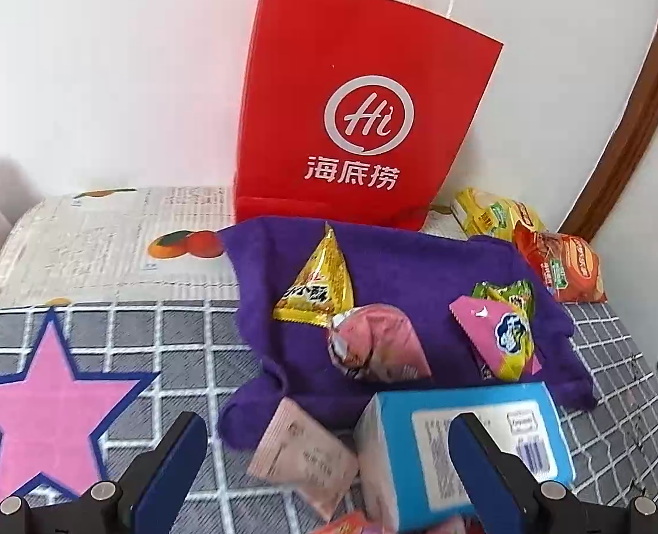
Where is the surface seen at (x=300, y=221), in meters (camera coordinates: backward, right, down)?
(-0.363, -0.028, -0.046)

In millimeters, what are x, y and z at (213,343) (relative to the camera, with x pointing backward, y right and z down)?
(-272, -93, 60)

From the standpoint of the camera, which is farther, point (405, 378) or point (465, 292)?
point (465, 292)

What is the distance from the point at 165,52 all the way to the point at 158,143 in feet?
0.382

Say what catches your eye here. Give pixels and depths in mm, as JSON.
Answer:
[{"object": "blue box", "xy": [434, 461], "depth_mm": 181}, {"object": "pink crumpled snack bag", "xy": [381, 344], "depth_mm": 258}, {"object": "pink-and-yellow bag", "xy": [503, 336], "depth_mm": 275}, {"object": "red paper bag", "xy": [364, 120], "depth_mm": 314}, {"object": "pink star", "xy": [47, 412], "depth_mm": 190}, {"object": "purple cloth", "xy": [392, 260], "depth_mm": 391}]

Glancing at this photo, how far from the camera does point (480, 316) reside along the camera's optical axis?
27.8 centimetres

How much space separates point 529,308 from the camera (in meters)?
0.341

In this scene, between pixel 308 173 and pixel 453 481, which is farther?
pixel 308 173

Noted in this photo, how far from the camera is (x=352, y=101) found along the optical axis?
0.978 feet

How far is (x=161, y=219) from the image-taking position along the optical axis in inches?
15.01

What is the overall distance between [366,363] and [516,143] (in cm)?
47.4

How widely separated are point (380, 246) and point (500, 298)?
0.461ft

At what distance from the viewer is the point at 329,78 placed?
279 mm

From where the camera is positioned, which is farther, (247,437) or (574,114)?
(574,114)

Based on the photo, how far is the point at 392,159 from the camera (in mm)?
349

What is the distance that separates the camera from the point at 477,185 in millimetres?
559

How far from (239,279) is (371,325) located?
126mm

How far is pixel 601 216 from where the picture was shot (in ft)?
1.976
